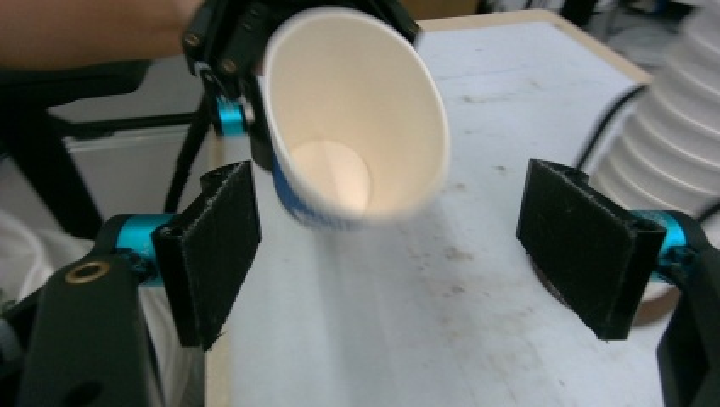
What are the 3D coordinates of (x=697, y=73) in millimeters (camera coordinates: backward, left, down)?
(-164, -150, -58)

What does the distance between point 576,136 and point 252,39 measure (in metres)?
0.354

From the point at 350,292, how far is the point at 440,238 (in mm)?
87

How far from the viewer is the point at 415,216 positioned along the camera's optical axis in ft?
1.034

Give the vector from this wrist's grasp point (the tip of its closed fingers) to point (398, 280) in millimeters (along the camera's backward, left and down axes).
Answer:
(-160, -19, 51)

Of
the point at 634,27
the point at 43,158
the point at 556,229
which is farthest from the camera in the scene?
the point at 634,27

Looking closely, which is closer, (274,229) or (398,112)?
(398,112)

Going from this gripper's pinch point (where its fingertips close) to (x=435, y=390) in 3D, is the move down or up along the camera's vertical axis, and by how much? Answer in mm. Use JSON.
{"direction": "down", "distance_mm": 107}

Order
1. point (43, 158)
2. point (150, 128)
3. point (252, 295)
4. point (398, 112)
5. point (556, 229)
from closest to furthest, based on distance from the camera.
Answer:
1. point (556, 229)
2. point (398, 112)
3. point (252, 295)
4. point (43, 158)
5. point (150, 128)

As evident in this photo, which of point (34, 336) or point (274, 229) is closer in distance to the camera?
point (34, 336)

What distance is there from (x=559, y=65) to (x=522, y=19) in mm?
154

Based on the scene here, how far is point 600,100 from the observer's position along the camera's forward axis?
0.436m

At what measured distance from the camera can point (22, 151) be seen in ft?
1.316

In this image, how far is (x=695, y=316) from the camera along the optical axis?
2.46 inches

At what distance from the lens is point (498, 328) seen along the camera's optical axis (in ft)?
0.814

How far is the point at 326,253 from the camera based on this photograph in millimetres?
289

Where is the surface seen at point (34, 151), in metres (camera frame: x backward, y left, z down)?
(-0.405, 0.360, -0.057)

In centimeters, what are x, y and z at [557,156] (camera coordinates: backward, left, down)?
(-36.7, -19.7, -4.6)

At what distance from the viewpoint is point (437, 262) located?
0.931 ft

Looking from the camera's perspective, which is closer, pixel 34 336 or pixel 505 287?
pixel 34 336

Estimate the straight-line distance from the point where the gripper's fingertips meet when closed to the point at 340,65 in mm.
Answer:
73

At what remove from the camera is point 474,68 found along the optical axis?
0.485 metres

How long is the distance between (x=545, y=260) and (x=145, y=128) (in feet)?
5.117

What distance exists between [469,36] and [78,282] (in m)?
0.594

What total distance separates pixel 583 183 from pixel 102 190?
1395 mm

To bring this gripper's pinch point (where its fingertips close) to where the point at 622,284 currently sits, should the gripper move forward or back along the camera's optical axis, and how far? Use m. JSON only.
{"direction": "back", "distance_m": 0.041}

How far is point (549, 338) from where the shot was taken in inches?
9.59
